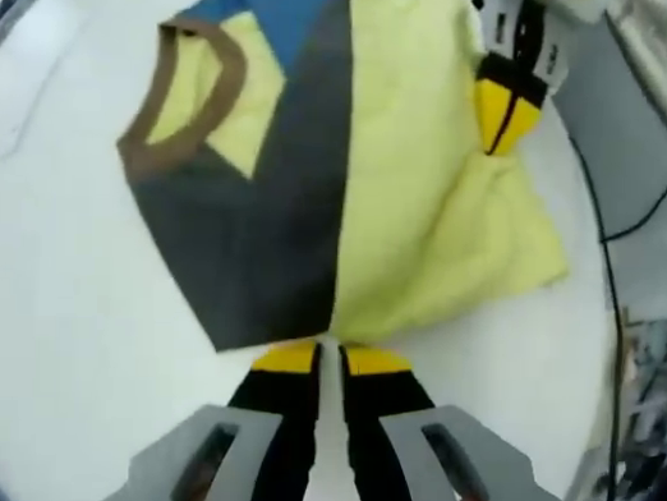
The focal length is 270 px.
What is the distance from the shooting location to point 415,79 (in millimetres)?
137

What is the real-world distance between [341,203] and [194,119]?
100 mm

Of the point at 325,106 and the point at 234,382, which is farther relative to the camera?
the point at 325,106

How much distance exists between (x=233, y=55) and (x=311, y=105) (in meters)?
0.074

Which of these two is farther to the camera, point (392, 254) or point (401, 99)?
point (401, 99)

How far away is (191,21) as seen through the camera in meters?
0.133

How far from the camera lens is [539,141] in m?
0.178

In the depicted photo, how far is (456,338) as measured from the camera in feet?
0.452

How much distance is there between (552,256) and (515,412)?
113 millimetres

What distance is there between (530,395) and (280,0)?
1.213 ft

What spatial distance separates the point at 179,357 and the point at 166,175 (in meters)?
0.094

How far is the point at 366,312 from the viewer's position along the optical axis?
117mm

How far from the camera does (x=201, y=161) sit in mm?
126

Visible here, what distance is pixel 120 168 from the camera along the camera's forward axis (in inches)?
4.87

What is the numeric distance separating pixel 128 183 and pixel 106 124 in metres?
0.075

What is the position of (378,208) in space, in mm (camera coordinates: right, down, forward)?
(20, -18, 117)

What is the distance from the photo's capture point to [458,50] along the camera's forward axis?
0.442ft

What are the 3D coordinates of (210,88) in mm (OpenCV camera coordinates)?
(-77, -99, 135)

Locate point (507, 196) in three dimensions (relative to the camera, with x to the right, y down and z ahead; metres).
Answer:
(0.106, -0.031, 0.138)

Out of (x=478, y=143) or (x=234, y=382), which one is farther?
(x=478, y=143)

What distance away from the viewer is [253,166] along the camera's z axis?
0.430 ft
